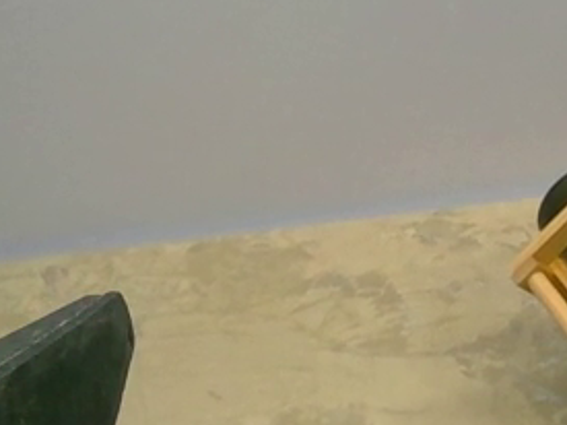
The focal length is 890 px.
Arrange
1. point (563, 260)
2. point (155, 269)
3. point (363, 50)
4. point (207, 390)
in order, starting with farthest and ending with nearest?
point (155, 269)
point (363, 50)
point (207, 390)
point (563, 260)

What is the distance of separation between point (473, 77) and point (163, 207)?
0.307 meters

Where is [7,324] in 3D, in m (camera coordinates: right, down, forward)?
(-0.223, 0.091, 0.783)

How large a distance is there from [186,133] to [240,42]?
99 mm

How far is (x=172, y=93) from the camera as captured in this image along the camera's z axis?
77.5 cm

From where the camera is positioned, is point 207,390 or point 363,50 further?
point 363,50

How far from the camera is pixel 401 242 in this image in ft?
2.733

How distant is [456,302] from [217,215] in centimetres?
24.1

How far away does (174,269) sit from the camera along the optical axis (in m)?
0.823

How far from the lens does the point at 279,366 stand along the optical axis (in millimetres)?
728

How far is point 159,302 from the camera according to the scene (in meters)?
0.793

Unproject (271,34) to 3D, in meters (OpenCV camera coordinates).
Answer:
(-0.009, -0.149, 0.748)

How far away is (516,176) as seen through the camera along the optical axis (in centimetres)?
86.8

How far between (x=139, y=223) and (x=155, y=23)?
0.204 m

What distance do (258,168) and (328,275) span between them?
0.118m

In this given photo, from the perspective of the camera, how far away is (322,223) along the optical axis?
2.814ft

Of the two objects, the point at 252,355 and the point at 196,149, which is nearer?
the point at 252,355

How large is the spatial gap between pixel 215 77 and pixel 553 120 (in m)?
0.322

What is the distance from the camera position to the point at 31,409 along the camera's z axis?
119mm

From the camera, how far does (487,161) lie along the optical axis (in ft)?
2.792

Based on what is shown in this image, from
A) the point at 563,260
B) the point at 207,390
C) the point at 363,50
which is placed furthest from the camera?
the point at 363,50

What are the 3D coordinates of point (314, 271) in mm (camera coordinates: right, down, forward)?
(30, 52, 811)

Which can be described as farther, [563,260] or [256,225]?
[256,225]
